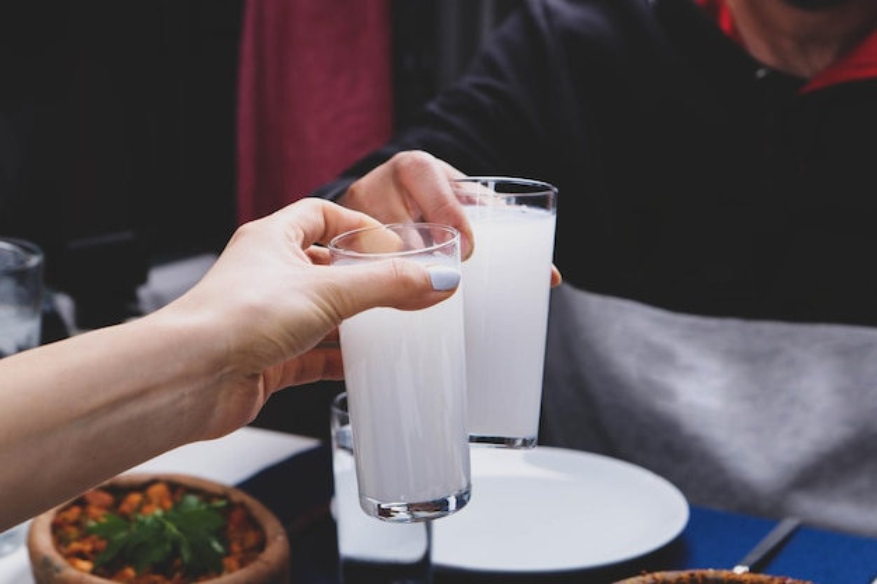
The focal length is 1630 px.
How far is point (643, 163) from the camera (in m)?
1.422
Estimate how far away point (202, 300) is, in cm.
77.8
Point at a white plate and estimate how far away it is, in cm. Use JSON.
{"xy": [556, 511], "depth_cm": 109.9}
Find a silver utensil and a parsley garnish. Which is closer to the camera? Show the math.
Silver utensil: pixel (768, 545), depth ≈ 103.1 cm
Parsley garnish: pixel (167, 537), depth ≈ 92.3 cm
Comparison: 92.3 < 103.1
Closer: parsley garnish
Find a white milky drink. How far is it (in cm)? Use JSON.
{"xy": [408, 406], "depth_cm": 81.6}
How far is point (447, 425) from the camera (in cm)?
82.9
